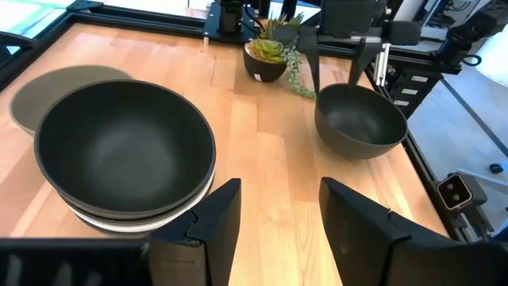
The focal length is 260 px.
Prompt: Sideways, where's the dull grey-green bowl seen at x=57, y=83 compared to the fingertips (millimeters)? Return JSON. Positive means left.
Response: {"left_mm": 302}

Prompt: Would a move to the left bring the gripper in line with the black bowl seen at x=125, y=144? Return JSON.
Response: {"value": true}

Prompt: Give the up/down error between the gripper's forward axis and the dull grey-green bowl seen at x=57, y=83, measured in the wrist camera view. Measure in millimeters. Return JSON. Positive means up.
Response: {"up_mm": 14}

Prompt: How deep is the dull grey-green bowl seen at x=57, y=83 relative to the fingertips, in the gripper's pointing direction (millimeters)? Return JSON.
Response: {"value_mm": 283}

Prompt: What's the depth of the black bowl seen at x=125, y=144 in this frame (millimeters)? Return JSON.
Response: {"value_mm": 285}

